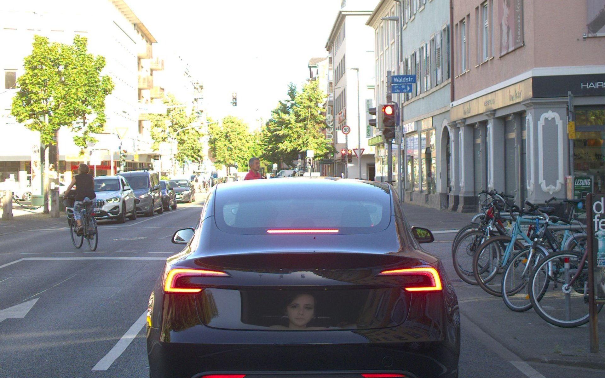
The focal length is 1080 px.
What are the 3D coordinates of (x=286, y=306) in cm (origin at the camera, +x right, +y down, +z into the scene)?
(-7, 65, 577)

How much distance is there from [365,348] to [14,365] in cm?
396

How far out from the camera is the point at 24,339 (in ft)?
32.2

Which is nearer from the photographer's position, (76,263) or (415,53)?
(76,263)

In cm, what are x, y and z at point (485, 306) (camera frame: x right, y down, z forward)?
(204, 132, 1188)

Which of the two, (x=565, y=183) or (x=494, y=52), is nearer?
(x=565, y=183)

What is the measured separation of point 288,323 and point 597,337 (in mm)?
4827

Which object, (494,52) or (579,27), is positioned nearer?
(579,27)

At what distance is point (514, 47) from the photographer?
3050 centimetres

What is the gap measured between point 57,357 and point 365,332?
4130 mm

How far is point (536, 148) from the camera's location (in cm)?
2769

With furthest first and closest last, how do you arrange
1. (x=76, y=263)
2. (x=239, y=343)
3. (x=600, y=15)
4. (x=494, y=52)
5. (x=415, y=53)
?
(x=415, y=53), (x=494, y=52), (x=600, y=15), (x=76, y=263), (x=239, y=343)

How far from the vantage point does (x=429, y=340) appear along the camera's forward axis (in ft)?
18.8

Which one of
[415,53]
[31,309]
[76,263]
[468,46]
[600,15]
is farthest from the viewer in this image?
[415,53]

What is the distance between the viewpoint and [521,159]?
1272 inches

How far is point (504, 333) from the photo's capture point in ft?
32.9

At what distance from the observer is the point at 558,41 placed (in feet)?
89.0

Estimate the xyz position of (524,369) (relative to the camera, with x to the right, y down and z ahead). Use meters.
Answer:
(1.70, 1.39, 8.21)

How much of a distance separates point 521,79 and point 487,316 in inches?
763

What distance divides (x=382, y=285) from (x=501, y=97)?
27.3 m

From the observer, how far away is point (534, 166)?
3006 cm

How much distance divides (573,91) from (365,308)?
22.3 meters

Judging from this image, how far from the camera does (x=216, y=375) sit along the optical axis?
18.7ft
